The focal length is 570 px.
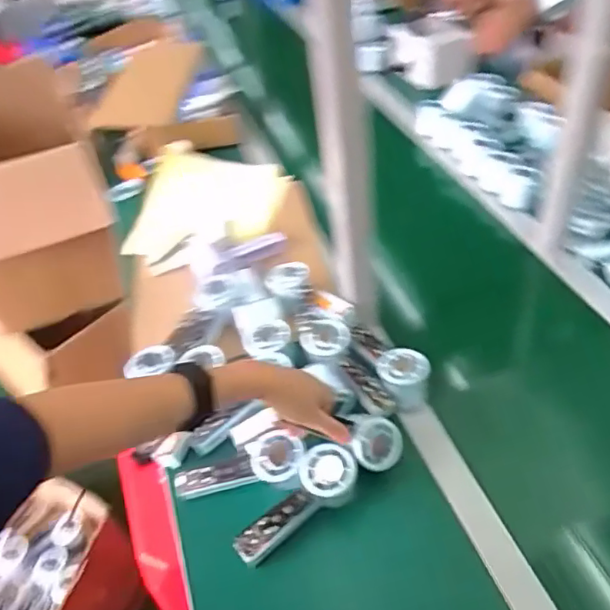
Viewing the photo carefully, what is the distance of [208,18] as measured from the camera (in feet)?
6.37

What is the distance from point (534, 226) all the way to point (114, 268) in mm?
924

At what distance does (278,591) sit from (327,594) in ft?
0.19

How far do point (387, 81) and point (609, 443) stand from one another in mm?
993

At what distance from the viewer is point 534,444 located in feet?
2.21

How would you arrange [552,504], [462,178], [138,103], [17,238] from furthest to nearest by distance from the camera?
[138,103]
[17,238]
[462,178]
[552,504]

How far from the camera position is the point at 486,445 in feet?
2.25

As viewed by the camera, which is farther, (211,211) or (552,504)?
(211,211)

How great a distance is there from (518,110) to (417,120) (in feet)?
0.68

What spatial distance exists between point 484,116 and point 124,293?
2.951 feet

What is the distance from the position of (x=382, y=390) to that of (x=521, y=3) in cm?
100.6

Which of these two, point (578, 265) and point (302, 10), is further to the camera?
point (302, 10)

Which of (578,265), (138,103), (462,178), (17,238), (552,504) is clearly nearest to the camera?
(552,504)

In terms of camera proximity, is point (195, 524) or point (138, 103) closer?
point (195, 524)

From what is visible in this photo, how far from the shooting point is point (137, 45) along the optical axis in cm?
147.4

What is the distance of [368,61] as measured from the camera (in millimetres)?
1367

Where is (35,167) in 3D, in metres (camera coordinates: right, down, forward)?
(-0.499, -0.258, 1.098)

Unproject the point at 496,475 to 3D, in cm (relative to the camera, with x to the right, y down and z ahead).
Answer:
(23.5, 20.7, 67.6)

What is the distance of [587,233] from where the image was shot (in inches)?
33.06

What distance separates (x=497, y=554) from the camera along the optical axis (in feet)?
2.09

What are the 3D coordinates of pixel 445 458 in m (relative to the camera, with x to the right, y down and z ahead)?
(0.176, 0.191, 0.693)

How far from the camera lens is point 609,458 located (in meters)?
0.65

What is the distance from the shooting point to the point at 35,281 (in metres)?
1.36
